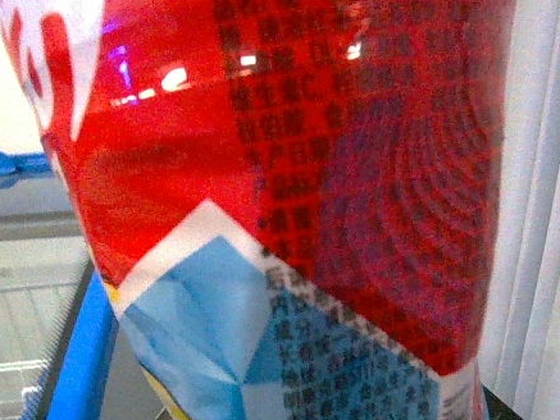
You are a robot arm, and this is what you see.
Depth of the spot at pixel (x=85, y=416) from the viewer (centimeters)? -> approximately 30.8 cm
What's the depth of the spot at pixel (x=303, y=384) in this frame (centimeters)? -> approximately 5.9 cm
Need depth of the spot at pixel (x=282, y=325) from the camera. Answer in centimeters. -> approximately 5.8 cm
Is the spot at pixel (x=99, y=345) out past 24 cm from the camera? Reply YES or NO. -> YES
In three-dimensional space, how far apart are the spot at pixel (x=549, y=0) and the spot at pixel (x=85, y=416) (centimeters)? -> approximately 53.3 cm
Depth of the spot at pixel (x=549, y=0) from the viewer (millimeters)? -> approximately 496 mm
